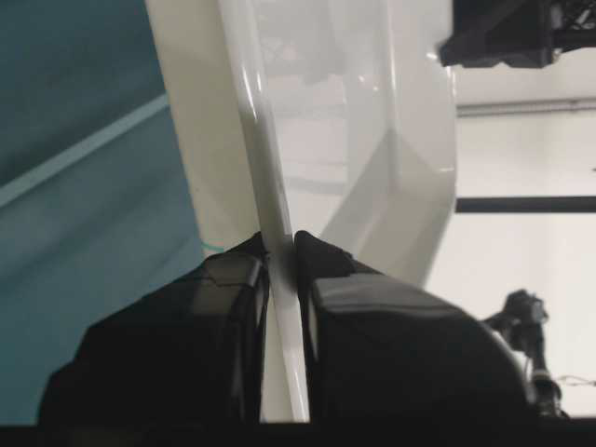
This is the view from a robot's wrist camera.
The 3D distance between point x=192, y=250 and point x=480, y=291 comes to 114.4 cm.
Between point x=543, y=131 and point x=96, y=131, the distance is 112.4 cm.
In this photo, of point x=543, y=131 and point x=96, y=131, the one closer to the camera is point x=96, y=131.
